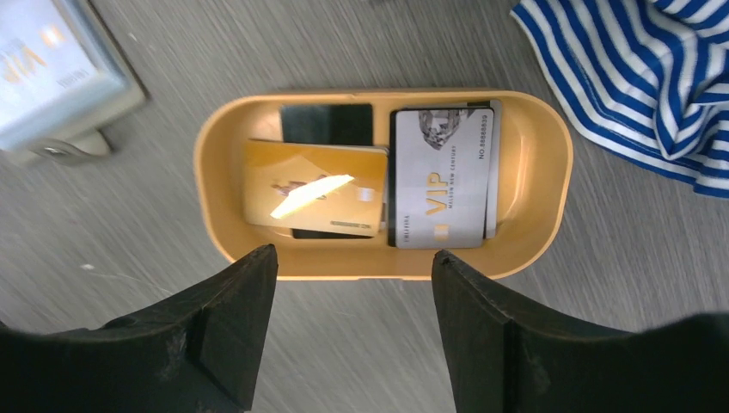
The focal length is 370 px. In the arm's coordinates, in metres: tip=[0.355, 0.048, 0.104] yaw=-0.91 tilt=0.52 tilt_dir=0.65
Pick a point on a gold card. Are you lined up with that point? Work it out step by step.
Gold card: at (312, 184)
Going straight down, the gripper lands at: (353, 193)
Error right in the picture ≈ -0.025 m
Error up in the picture ≈ 0.005 m
Picture right, in the arm's axes = (cos(yaw), sin(yaw)) = (cos(-0.91), sin(-0.91)) = (0.614, -0.790)
Picture up, in the arm's axes = (-sin(yaw), cos(yaw)) = (0.790, 0.614)
Move = error right × picture right + error up × picture up = -0.025 × (0.614, -0.790) + 0.005 × (0.790, 0.614) = (-0.011, 0.023) m
Target = tip + move = (0.355, 0.048) + (-0.011, 0.023) = (0.344, 0.071) m
Distance to move = √((-0.011)² + 0.023²) = 0.025 m
Lined up (within 0.02 m)? 0.025 ≥ 0.02, so no
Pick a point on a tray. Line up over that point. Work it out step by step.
Tray: at (535, 167)
Going straight down, the gripper lands at: (353, 193)
Error right in the picture ≈ 0.105 m
Error up in the picture ≈ 0.018 m
Picture right, in the arm's axes = (cos(yaw), sin(yaw)) = (cos(-0.91), sin(-0.91)) = (0.614, -0.790)
Picture up, in the arm's axes = (-sin(yaw), cos(yaw)) = (0.790, 0.614)
Move = error right × picture right + error up × picture up = 0.105 × (0.614, -0.790) + 0.018 × (0.790, 0.614) = (0.079, -0.072) m
Target = tip + move = (0.355, 0.048) + (0.079, -0.072) = (0.434, -0.024) m
Distance to move = √(0.079² + (-0.072)²) = 0.107 m
Lined up before moving (within 0.02 m)? 0.107 ≥ 0.02, so no
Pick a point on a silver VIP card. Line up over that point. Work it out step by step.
Silver VIP card: at (441, 137)
Going straight down, the gripper lands at: (353, 193)
Error right in the picture ≈ 0.050 m
Error up in the picture ≈ 0.035 m
Picture right, in the arm's axes = (cos(yaw), sin(yaw)) = (cos(-0.91), sin(-0.91)) = (0.614, -0.790)
Picture up, in the arm's axes = (-sin(yaw), cos(yaw)) = (0.790, 0.614)
Move = error right × picture right + error up × picture up = 0.050 × (0.614, -0.790) + 0.035 × (0.790, 0.614) = (0.058, -0.018) m
Target = tip + move = (0.355, 0.048) + (0.058, -0.018) = (0.413, 0.030) m
Distance to move = √(0.058² + (-0.018)²) = 0.061 m
Lined up before moving (within 0.02 m)? 0.061 ≥ 0.02, so no
